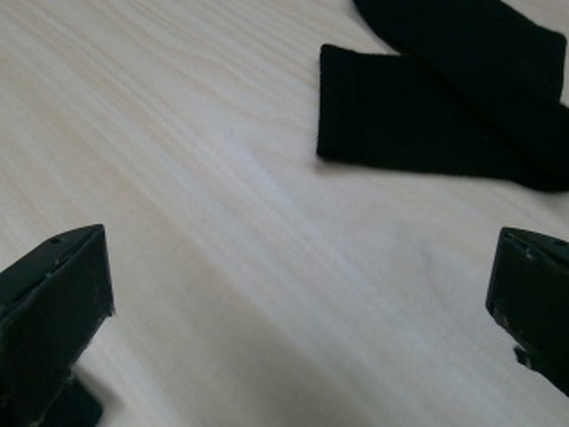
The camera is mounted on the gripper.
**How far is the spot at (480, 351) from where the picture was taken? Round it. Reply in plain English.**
Around 0.15 m.

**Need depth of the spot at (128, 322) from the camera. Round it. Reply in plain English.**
Estimated at 0.15 m.

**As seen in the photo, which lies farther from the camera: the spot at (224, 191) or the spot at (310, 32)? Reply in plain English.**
The spot at (310, 32) is deeper.

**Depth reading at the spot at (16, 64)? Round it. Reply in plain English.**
Estimated at 0.21 m.

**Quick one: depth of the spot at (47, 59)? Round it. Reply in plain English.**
Estimated at 0.21 m.

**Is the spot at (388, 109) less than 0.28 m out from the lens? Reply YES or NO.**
YES.

